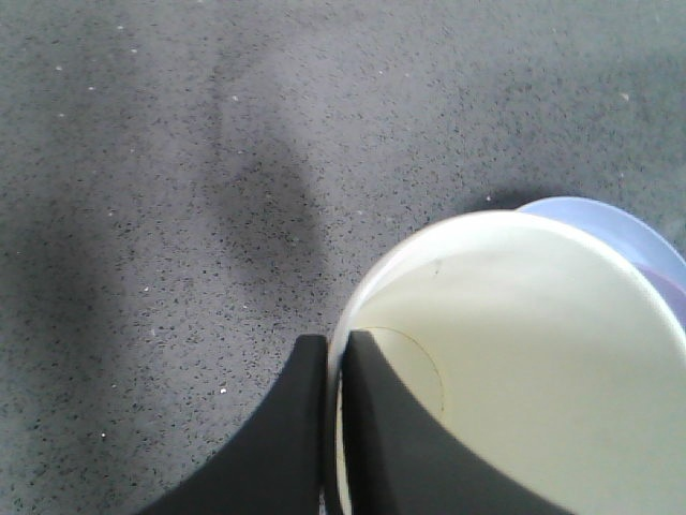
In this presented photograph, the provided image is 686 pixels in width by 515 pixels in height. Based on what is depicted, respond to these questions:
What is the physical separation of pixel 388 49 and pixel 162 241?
0.793 feet

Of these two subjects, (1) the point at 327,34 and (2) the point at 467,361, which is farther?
(1) the point at 327,34

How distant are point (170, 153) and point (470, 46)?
27.2 centimetres

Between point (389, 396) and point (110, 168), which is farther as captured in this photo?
point (110, 168)

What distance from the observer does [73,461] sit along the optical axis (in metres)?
0.302

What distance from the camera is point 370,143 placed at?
411mm

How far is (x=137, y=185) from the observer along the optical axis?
0.358m

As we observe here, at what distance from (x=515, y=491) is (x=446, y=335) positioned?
119 millimetres

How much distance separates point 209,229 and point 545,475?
0.264m

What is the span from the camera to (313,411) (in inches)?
3.38

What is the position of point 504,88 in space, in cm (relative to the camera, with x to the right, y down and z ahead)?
(15.0, -12.6, 45.8)

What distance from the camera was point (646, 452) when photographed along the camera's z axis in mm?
129

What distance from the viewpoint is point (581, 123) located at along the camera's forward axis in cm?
46.7

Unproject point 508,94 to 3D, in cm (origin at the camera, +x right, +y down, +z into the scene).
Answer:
(15.4, -12.0, 45.7)

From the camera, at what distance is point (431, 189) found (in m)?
0.411

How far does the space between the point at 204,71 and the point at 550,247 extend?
32.4 centimetres

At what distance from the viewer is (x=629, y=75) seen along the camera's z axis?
49.7 centimetres

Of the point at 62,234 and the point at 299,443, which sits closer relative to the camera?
the point at 299,443

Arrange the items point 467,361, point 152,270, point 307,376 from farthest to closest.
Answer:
point 152,270, point 467,361, point 307,376

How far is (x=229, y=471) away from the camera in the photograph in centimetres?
6.8

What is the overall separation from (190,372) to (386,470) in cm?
28.5

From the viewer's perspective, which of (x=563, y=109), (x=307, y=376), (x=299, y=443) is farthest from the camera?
(x=563, y=109)

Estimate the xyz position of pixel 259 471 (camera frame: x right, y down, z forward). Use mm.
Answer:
(-9, 30, 68)
